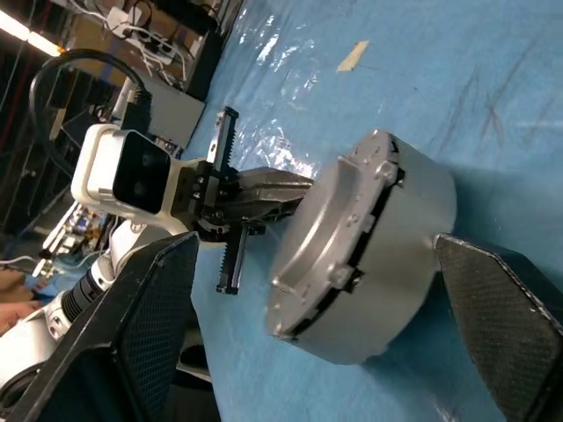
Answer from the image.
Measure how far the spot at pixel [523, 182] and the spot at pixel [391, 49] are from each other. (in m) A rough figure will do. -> approximately 0.13 m
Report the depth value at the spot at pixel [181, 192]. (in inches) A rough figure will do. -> approximately 8 in
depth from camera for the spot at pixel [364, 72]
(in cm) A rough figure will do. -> approximately 23 cm
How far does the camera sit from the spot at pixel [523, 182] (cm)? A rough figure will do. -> approximately 11 cm
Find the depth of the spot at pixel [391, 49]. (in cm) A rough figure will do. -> approximately 21 cm
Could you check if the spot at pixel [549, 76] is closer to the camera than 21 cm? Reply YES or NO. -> YES
